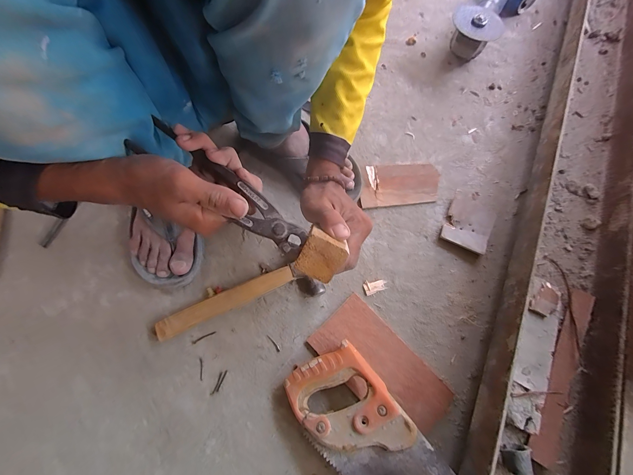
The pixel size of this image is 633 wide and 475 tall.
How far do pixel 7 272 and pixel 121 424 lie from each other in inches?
12.12

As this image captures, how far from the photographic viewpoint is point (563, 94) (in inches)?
18.90

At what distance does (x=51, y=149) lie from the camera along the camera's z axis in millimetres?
192

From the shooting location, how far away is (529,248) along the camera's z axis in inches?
15.42

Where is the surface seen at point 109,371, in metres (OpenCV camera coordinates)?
(-0.295, 0.191, 0.389)

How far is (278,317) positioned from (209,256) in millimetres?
151

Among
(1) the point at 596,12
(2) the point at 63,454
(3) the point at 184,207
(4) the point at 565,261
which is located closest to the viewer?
(3) the point at 184,207

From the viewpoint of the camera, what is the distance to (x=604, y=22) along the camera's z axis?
24.33 inches

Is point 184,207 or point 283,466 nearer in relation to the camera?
point 184,207

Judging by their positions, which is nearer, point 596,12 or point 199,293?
point 199,293

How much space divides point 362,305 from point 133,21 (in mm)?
404

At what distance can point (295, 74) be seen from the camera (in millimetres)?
223

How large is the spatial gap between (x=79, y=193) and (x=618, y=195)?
70.4 cm

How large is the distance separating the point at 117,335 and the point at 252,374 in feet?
0.691

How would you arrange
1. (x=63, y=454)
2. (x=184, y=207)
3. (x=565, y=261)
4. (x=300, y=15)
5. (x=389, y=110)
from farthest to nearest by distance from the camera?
(x=389, y=110) → (x=565, y=261) → (x=63, y=454) → (x=184, y=207) → (x=300, y=15)

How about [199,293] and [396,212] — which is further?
[396,212]

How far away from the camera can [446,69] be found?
24.18 inches

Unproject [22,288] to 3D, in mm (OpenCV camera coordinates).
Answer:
(-459, 80, 426)

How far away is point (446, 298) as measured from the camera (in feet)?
1.418

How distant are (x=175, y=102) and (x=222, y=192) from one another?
15.6 centimetres

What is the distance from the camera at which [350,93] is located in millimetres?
306

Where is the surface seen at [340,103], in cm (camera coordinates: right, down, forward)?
(2.7, -15.2, 30.8)

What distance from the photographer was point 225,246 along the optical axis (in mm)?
457
